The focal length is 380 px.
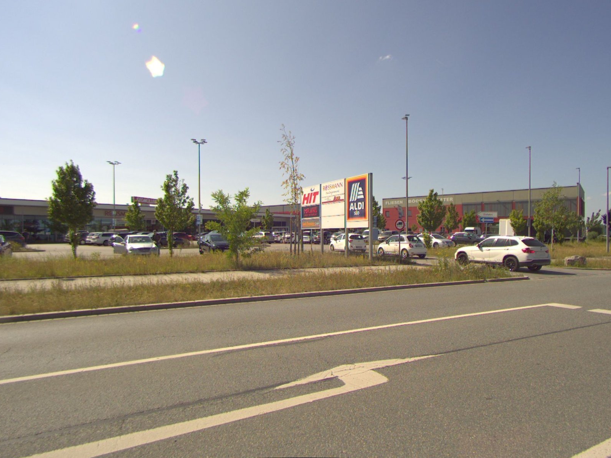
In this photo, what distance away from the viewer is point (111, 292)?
8.63m

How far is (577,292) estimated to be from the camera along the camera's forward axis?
9.78 meters

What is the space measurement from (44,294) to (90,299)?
979 mm

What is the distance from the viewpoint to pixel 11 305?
23.9ft

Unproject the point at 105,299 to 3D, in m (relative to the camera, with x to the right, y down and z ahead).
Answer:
(-4.24, 1.44, 7.94)

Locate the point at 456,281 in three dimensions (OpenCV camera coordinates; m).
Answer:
(5.00, 1.68, 12.48)

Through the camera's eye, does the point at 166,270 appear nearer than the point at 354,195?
Yes

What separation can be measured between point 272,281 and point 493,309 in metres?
6.35

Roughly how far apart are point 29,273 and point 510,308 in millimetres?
13602

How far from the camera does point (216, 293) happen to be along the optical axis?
932 centimetres

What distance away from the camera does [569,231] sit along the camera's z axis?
52.3 m

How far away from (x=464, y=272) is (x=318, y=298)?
6993 mm

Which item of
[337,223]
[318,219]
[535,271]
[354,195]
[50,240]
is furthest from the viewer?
[50,240]

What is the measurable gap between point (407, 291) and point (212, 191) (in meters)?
8.80

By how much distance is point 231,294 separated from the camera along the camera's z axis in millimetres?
9124

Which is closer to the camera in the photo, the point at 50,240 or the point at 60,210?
the point at 60,210

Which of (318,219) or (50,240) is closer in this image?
(318,219)

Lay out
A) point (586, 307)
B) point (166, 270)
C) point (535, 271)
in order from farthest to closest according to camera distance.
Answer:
point (535, 271) → point (166, 270) → point (586, 307)

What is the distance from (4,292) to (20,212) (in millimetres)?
63852

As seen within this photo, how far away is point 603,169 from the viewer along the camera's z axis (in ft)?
103

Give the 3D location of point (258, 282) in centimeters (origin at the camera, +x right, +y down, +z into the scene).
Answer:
(-145, 157, 1159)

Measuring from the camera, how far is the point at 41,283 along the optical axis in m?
9.24

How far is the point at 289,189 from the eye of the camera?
18.7 meters
